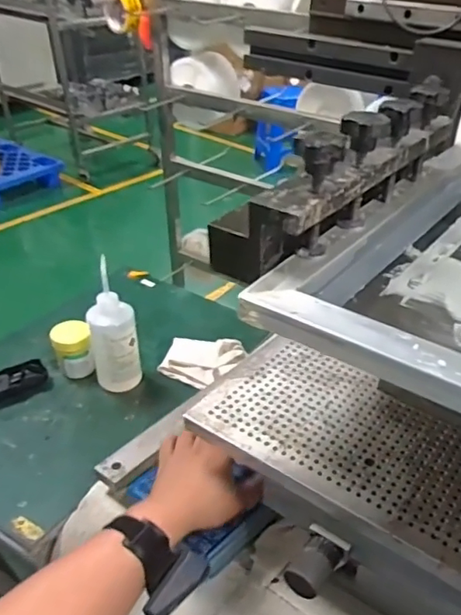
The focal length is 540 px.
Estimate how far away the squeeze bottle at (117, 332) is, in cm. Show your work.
Opposite edges: (101, 255), (127, 392)
Physical size ≈ 22.3 cm
Apparent size = √((127 - 101)² + (392 - 255)²) = 139 px
Distance from the camera = focal length × physical size / apparent size = 540 × 22.3 / 139 = 86.6 cm
